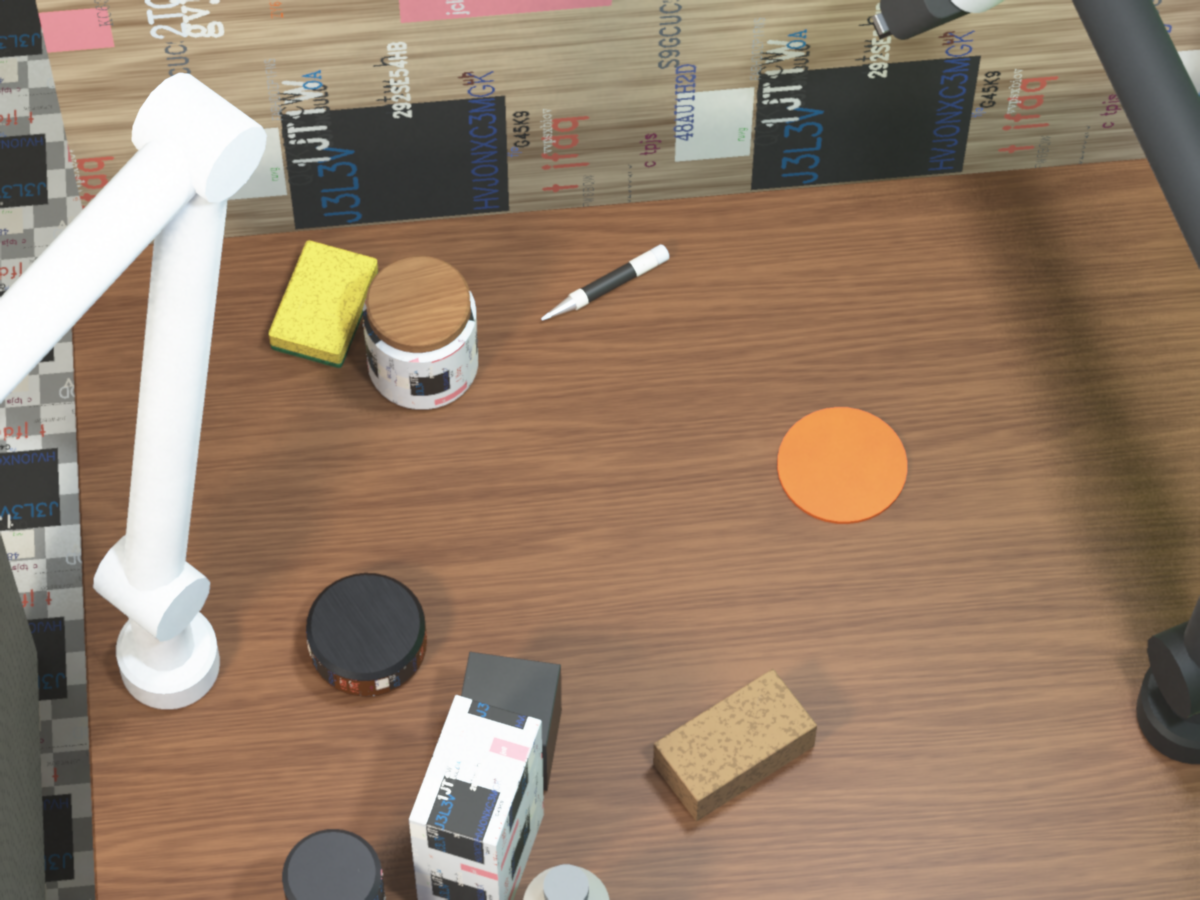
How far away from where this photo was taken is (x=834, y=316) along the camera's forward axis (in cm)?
281.9

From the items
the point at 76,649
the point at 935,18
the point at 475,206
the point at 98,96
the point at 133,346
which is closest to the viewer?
the point at 935,18

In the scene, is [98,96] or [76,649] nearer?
[98,96]

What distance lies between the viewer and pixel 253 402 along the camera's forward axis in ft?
9.128

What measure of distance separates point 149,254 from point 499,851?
0.624m

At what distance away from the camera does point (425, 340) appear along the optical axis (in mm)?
2697

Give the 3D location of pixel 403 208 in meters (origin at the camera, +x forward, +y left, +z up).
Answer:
(3.189, 0.167, 0.206)

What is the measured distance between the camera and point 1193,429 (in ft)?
9.100

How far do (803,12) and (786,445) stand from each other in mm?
417

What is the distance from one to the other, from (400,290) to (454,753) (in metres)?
0.402

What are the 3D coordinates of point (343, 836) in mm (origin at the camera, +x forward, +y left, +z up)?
(2486, 170, -256)

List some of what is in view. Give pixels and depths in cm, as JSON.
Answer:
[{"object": "sponge", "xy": [323, 304], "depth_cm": 279.4}, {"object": "coaster", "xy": [842, 465], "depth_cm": 275.4}]

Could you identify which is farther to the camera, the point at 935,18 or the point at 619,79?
the point at 619,79

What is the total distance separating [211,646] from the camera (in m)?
2.649

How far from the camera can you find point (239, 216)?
317.3cm

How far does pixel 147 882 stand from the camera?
8.534 feet

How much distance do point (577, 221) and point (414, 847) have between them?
1.907 feet

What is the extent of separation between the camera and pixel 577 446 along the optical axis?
276.5cm
